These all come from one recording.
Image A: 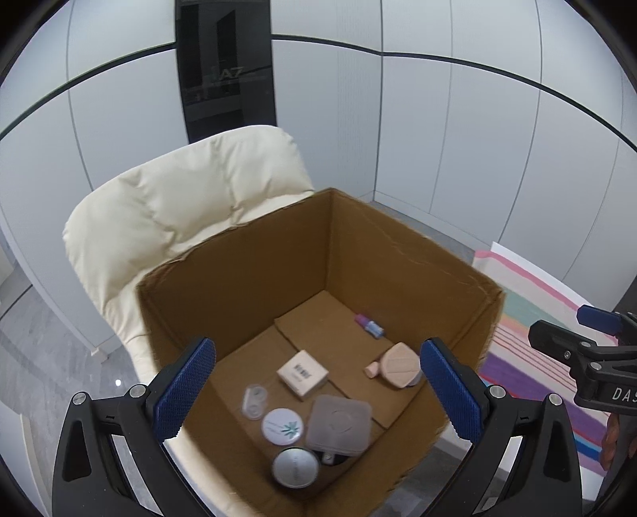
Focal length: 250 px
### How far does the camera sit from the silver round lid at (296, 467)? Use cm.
20.7 cm

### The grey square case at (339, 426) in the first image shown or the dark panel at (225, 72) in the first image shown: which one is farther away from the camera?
The dark panel

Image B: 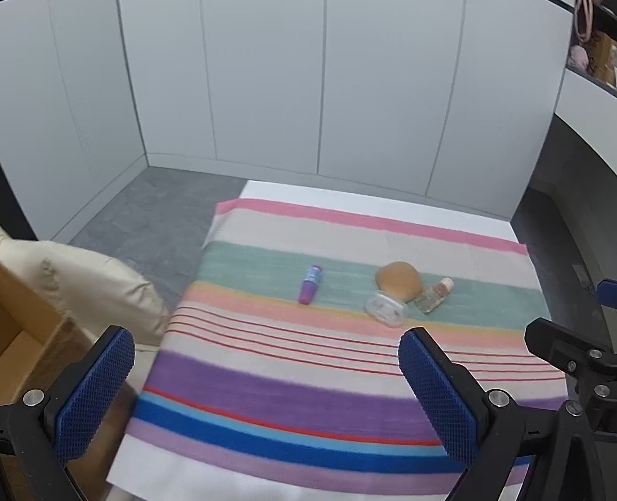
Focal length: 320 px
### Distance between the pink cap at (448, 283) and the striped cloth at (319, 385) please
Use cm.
22.2 cm

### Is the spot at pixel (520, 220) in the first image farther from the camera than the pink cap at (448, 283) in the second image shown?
Yes

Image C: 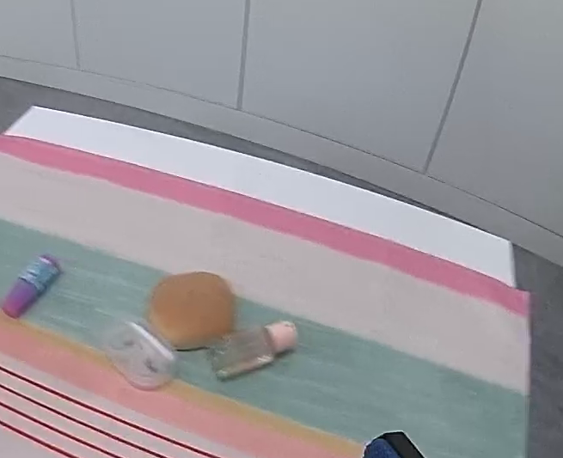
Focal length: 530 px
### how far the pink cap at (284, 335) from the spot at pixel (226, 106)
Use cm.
100.2 cm

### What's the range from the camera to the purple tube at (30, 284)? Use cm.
36.0 cm

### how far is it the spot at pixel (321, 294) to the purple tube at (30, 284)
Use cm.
22.6 cm

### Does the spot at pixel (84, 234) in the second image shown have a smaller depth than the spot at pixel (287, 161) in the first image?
No

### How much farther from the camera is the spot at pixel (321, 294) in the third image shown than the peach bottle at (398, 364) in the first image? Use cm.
9.7 cm

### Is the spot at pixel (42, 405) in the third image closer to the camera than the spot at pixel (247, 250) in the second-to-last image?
Yes

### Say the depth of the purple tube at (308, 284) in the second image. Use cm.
40.3 cm

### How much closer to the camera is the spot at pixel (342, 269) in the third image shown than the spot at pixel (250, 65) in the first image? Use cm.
19.9 cm

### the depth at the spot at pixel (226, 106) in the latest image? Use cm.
128.2 cm

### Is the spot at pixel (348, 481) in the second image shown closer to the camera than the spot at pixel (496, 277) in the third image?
Yes

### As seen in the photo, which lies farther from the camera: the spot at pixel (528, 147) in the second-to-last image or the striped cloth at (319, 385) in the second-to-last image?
The spot at pixel (528, 147) in the second-to-last image

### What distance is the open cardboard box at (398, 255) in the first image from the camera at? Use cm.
31.0 cm

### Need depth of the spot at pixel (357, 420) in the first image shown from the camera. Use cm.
27.2 cm

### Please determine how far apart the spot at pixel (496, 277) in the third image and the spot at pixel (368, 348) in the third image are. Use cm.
16.8 cm

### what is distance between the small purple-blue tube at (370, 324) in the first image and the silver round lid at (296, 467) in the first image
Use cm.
26.7 cm

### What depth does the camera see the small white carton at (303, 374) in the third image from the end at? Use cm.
30.9 cm

